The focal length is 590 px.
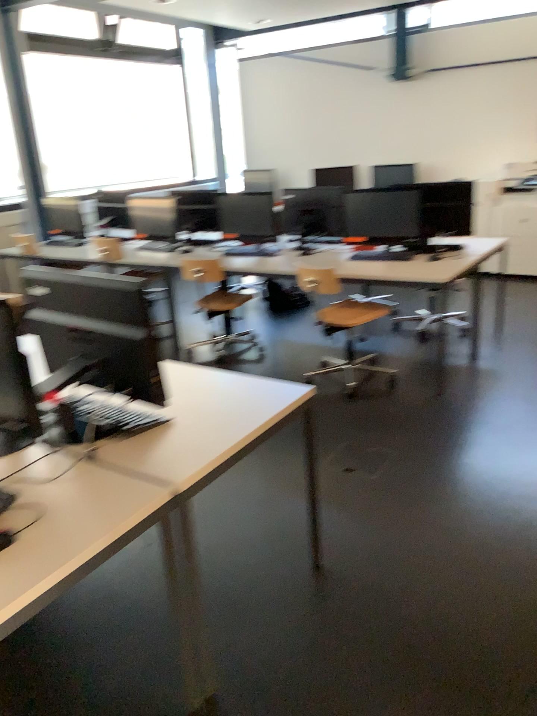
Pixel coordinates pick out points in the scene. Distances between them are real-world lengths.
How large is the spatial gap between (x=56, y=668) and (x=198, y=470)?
903mm

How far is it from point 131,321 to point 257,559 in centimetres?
122

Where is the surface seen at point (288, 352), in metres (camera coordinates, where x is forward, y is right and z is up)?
(4.63, 0.16, -0.02)

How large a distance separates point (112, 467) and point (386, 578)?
116cm

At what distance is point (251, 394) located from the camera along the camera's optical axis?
2084mm

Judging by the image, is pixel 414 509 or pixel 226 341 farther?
pixel 226 341

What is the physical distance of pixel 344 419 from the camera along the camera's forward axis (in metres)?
3.54

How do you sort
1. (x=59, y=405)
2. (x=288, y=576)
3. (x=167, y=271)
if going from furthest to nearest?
(x=167, y=271), (x=288, y=576), (x=59, y=405)

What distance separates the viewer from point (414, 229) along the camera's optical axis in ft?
13.6

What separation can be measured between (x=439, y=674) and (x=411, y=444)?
147 cm

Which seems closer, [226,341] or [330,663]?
[330,663]

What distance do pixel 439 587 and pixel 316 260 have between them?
2417mm

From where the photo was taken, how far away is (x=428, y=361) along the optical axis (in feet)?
13.7

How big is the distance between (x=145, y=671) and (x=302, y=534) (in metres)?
0.91

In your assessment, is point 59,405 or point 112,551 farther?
point 59,405

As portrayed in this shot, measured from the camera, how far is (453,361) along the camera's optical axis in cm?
429

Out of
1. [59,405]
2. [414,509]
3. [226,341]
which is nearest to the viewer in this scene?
[59,405]

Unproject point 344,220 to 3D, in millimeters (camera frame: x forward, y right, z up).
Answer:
(4230, 546, 919)

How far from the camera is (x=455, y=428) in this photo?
10.8ft

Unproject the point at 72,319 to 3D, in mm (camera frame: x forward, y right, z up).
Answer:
(1697, -555, 89)

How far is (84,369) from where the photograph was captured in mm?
1774

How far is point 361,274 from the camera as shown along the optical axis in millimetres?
3646

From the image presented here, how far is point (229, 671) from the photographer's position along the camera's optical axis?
73.1 inches
